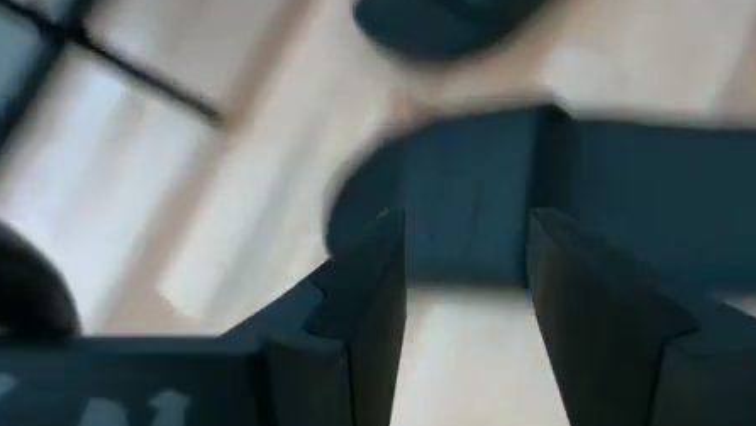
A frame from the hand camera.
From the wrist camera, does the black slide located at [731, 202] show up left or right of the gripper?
right

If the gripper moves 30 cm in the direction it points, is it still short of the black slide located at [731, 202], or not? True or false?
false

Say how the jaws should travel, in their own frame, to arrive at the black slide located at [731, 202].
11.8 cm right / 4.7 cm down / 10.8 cm forward

